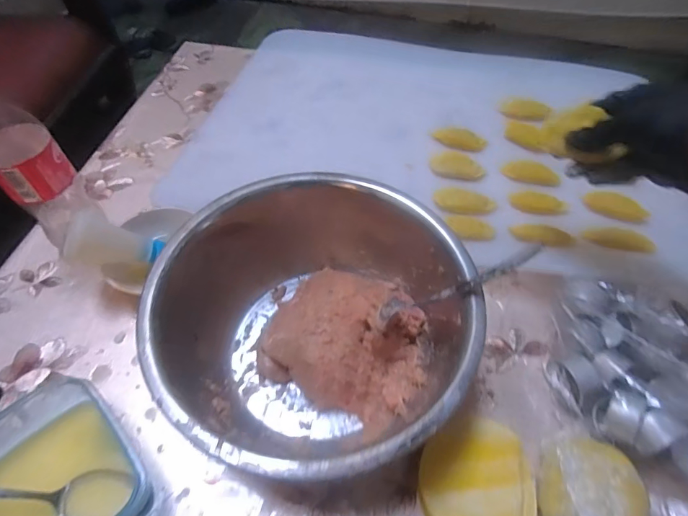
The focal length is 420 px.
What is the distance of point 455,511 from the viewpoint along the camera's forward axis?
31.4cm

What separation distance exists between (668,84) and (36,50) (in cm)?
223.7

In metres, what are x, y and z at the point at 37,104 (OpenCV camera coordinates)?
(-1.031, -0.517, 1.415)

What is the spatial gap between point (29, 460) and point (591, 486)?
443mm

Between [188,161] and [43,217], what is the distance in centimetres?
18.2

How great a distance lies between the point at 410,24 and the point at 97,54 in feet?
4.846

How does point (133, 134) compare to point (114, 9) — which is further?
point (114, 9)

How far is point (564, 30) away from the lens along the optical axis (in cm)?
202.0

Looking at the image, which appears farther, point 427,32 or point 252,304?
point 427,32

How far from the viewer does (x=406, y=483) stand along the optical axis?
1.122ft

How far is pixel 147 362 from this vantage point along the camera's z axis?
0.942 feet

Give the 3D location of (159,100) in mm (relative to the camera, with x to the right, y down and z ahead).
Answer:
(-279, -239, 637)

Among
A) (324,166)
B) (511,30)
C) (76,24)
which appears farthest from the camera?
(511,30)

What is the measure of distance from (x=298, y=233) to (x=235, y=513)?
0.254m

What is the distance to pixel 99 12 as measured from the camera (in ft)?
4.531

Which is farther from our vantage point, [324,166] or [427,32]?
[427,32]

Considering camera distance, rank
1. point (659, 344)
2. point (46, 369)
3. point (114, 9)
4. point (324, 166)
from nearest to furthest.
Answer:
1. point (659, 344)
2. point (46, 369)
3. point (324, 166)
4. point (114, 9)

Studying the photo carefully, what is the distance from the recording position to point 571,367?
0.359 meters

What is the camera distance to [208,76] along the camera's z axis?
2.295 ft

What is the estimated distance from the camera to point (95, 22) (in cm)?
138.3

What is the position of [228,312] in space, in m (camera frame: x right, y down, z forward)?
(-0.113, 0.054, 0.415)

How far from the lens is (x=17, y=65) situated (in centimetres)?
134.6

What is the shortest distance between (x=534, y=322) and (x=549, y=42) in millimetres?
2186
